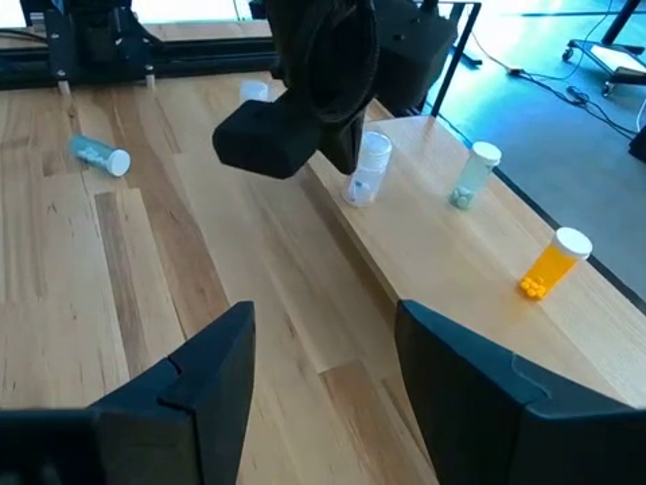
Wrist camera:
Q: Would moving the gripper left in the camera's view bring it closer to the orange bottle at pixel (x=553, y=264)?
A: no
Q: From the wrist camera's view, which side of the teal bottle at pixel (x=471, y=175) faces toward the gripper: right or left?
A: left
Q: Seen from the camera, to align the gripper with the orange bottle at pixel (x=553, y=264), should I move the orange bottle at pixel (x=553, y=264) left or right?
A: left
